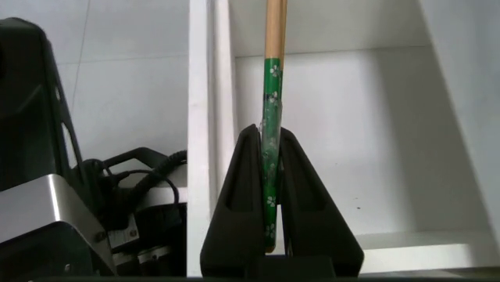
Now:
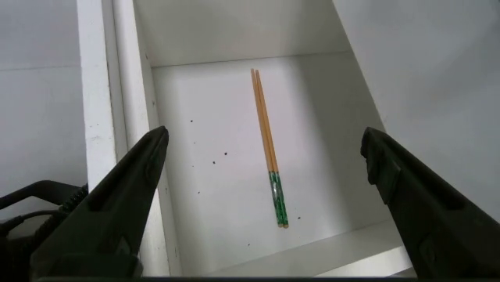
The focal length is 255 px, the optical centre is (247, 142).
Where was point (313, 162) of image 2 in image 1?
[381, 157]
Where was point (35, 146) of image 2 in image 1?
[137, 120]
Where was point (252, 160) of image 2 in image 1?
[318, 148]
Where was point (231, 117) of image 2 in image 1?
[303, 106]
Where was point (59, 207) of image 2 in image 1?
[153, 169]
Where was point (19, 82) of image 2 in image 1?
[130, 67]
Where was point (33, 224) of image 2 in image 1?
[135, 179]
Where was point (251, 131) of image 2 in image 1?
[320, 121]
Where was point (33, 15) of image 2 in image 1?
[144, 12]
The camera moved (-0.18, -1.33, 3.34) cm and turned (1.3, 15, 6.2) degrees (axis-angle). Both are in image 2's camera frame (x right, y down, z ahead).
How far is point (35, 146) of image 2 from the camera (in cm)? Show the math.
Same point in image 1: (137, 120)
Lens distortion: small
Corrected for the turn = (137, 120) rotated by (-1.3, -15, -6.2) degrees = (44, 141)
Disparity in x = 44 - 35 = 9 px, too small to triangulate
Depth: about 65.7 cm
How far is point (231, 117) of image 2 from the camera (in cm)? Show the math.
Same point in image 1: (303, 106)
Lens distortion: small
Corrected for the turn = (303, 106) rotated by (-1.3, -15, -6.2) degrees = (232, 110)
Disparity in y = 110 - 117 = -7 px, too small to triangulate
Depth: about 35.7 cm
